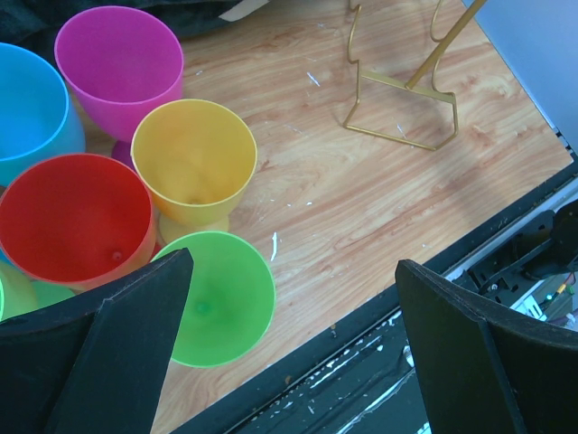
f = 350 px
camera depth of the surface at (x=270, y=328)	381 millimetres
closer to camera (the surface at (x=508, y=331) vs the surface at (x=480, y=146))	the surface at (x=508, y=331)
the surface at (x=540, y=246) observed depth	445 millimetres
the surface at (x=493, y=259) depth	488 millimetres
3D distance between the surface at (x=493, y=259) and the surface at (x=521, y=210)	116 millimetres
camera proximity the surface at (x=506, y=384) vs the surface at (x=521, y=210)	the surface at (x=506, y=384)
